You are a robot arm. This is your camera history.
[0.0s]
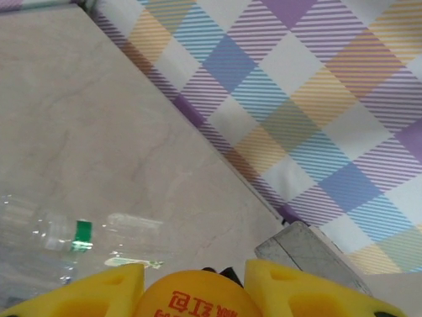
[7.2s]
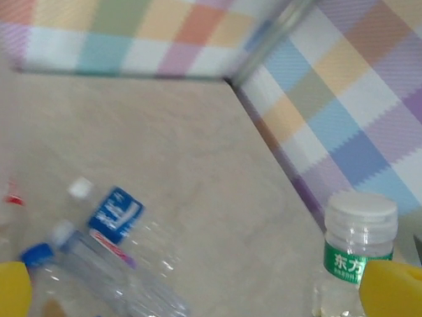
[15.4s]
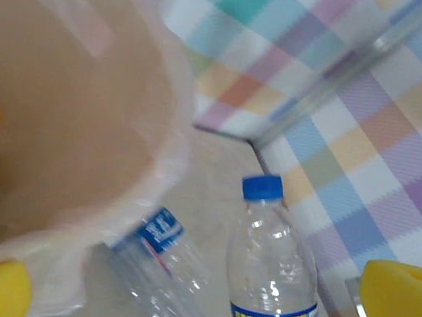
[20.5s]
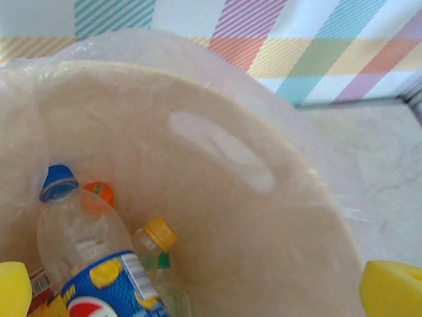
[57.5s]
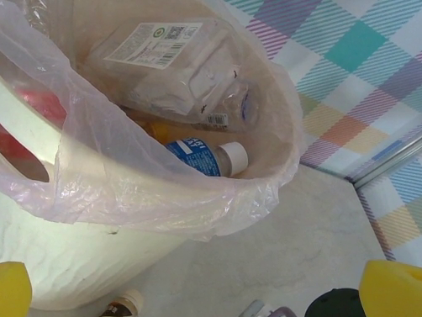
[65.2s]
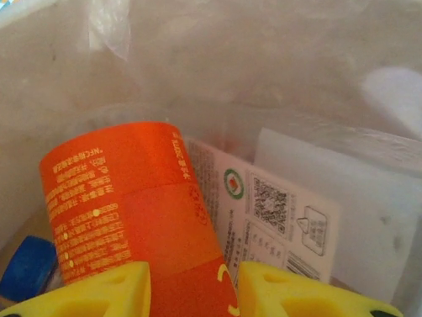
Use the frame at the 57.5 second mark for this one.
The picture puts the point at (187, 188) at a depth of 168 millimeters.
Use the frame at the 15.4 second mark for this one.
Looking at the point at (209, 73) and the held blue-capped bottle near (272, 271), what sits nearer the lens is the held blue-capped bottle near (272, 271).
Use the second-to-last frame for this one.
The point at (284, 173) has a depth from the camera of 235 millimeters.
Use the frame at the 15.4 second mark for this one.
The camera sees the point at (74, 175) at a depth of 233 millimeters.
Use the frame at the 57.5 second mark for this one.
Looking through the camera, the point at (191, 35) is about 275 millimeters away.
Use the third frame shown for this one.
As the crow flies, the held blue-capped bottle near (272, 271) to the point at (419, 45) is 724 millimeters.
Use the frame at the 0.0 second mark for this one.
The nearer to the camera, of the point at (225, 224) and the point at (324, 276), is the point at (324, 276).
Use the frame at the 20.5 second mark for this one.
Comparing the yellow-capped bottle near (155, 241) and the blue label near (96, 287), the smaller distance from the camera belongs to the blue label.
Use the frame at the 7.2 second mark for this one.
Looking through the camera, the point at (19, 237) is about 366 millimeters away.
